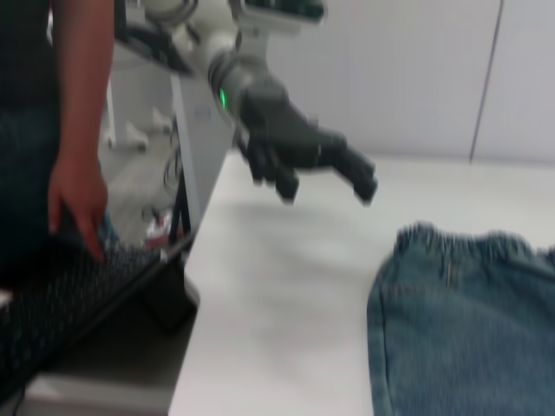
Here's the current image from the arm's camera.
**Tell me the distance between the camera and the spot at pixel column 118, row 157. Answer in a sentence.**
It's 2238 millimetres away.

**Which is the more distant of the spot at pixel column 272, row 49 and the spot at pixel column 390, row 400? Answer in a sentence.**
The spot at pixel column 272, row 49 is the farther one.

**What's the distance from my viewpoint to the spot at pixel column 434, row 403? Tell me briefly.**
Close to 343 millimetres.

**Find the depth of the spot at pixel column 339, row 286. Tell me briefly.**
About 468 millimetres.

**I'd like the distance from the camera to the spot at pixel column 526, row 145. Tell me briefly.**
Roughly 796 millimetres.

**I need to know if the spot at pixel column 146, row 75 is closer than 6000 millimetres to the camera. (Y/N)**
Y

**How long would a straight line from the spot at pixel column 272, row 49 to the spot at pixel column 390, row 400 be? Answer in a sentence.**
They're about 557 millimetres apart.

